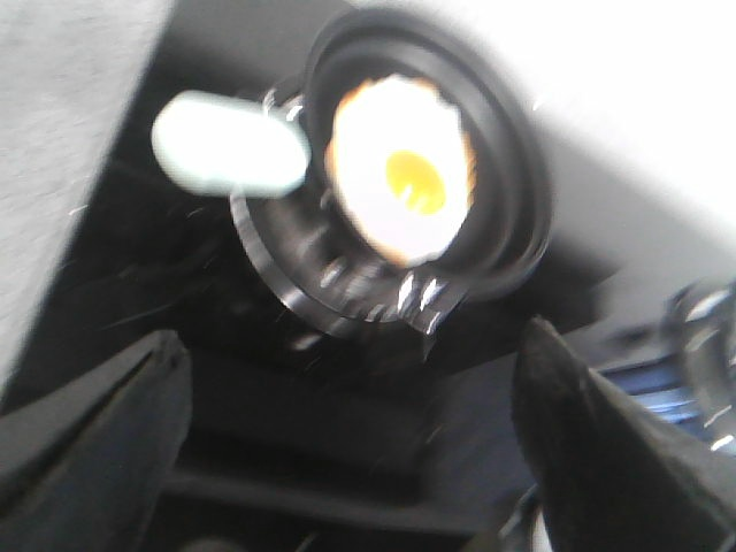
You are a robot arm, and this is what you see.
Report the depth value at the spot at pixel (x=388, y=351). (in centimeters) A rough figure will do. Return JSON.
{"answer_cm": 34}
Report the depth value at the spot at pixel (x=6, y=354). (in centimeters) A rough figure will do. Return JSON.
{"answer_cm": 24}
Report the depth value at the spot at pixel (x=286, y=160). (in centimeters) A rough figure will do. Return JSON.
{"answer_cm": 22}
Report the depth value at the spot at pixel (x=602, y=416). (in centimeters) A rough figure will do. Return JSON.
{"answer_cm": 8}
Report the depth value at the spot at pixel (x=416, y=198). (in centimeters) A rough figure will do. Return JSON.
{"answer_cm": 30}
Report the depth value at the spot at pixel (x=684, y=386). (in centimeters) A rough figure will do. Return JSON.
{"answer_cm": 50}
